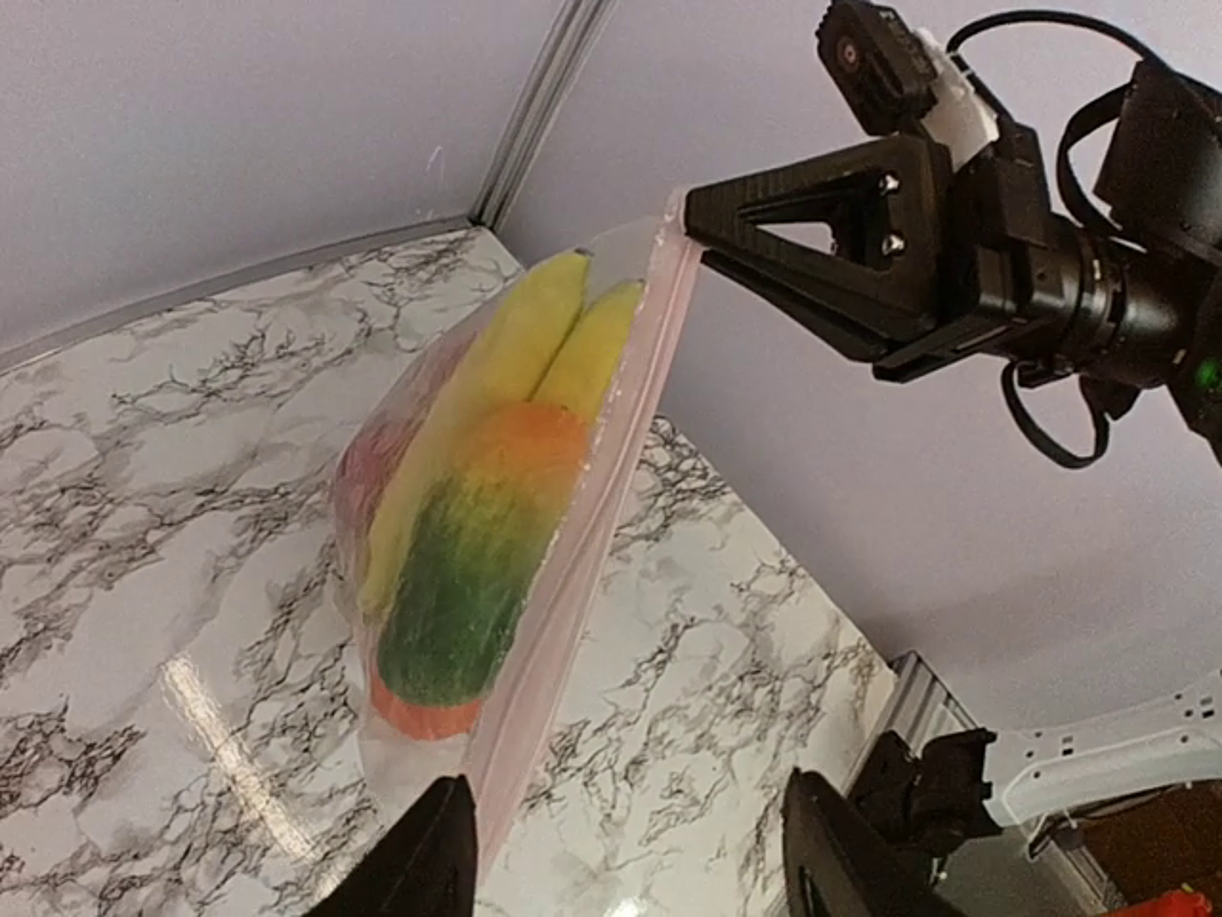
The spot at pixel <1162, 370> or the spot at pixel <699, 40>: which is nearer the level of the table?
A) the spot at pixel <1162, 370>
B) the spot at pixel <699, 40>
B

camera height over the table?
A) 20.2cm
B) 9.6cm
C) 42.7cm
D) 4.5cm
C

